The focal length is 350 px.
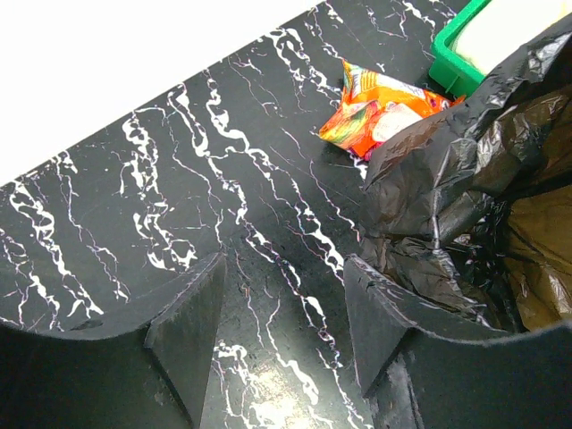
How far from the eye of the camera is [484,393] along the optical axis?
46 mm

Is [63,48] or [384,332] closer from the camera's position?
[384,332]

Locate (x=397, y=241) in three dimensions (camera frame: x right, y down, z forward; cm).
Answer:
(5.4, 1.2, 17.1)

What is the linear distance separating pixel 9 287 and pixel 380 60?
1.804 feet

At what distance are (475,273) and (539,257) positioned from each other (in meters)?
0.059

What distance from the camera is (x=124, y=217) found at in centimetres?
42.9

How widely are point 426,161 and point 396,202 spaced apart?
25 mm

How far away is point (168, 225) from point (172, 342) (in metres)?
0.363

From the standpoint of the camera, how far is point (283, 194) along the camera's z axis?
0.431 meters

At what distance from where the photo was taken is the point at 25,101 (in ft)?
1.179

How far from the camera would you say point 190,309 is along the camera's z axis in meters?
0.098

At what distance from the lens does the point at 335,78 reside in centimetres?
46.4

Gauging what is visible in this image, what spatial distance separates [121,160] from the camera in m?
0.446

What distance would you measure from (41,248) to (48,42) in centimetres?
23.9

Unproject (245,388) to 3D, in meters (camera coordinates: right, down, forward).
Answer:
(-0.047, 0.189, 0.384)

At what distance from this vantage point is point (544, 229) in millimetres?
330

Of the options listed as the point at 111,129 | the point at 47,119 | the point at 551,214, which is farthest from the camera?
the point at 111,129

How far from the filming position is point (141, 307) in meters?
0.088

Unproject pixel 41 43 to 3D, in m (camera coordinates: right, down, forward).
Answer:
(-0.227, -0.161, 0.318)

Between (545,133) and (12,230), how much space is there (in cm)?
57.3

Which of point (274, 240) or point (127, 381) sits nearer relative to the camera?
point (127, 381)

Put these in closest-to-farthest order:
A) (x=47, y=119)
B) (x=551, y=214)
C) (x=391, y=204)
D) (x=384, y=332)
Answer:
(x=384, y=332)
(x=391, y=204)
(x=551, y=214)
(x=47, y=119)

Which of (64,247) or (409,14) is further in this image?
(409,14)
